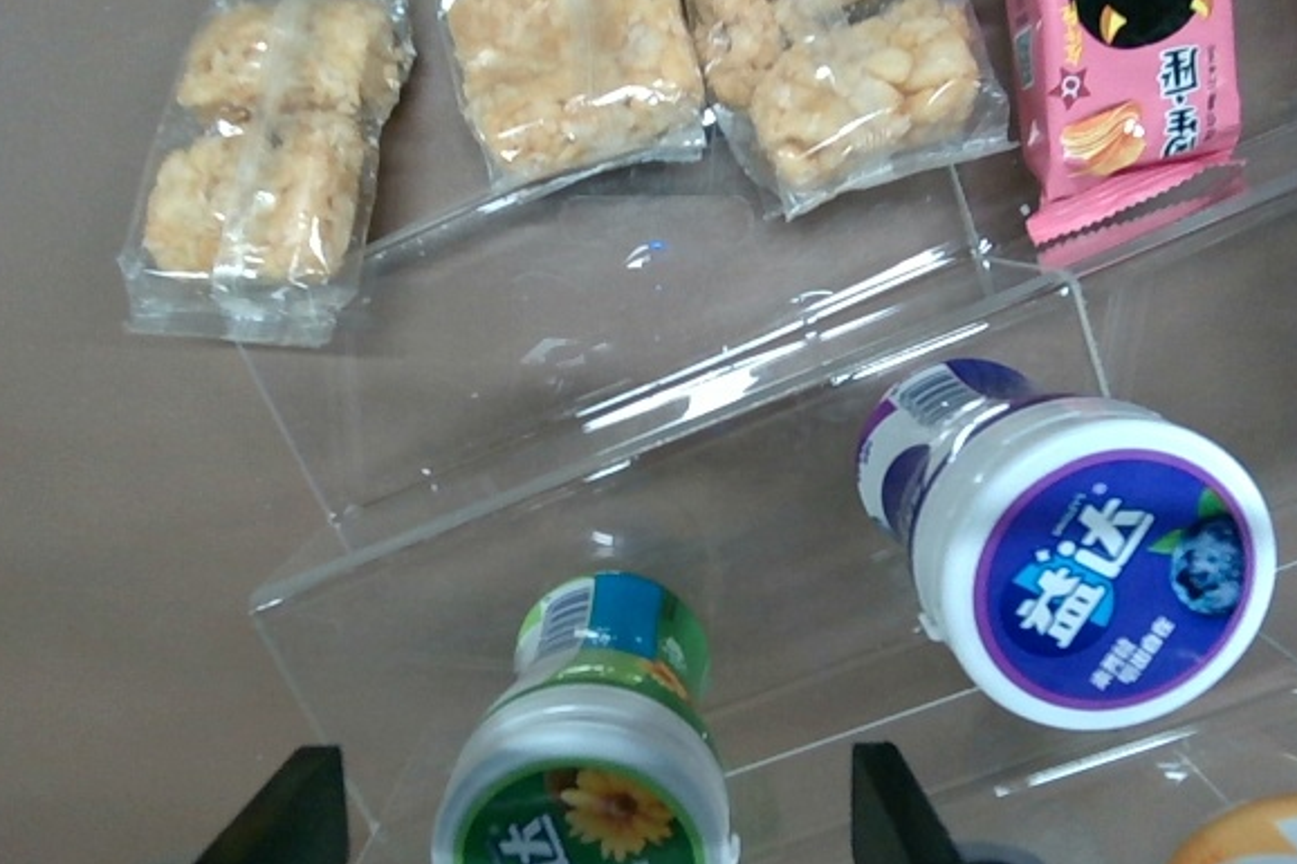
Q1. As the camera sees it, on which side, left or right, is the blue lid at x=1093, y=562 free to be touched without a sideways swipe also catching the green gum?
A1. Right

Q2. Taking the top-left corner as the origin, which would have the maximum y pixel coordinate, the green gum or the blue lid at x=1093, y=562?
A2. The green gum

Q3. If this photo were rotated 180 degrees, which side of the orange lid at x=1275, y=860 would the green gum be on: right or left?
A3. Right

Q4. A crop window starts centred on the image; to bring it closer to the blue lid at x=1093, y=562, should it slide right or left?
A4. Right

